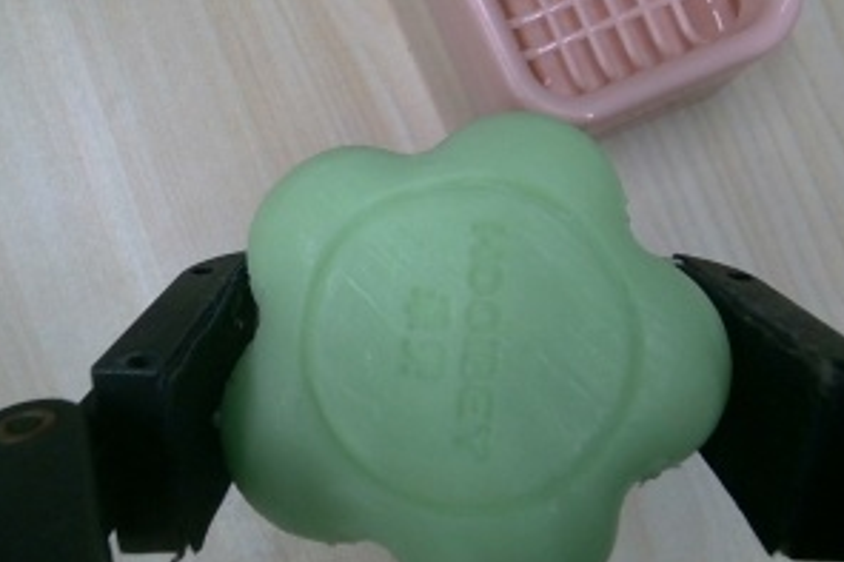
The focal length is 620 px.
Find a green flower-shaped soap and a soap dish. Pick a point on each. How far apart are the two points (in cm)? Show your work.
Green flower-shaped soap: at (480, 377), depth: about 6.9 cm
Soap dish: at (605, 4), depth: about 17.6 cm
Gap across the image: about 9.7 cm
Depth gap = 17.6 - 6.9 = 10.7 cm
Straight-line distance = sqrt(gap across the image^2 + depth gap^2) = sqrt(9.7^2 + 10.7^2) = 14.4 cm
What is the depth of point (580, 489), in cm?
6.7
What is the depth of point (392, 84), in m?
0.188
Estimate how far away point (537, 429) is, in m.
0.068
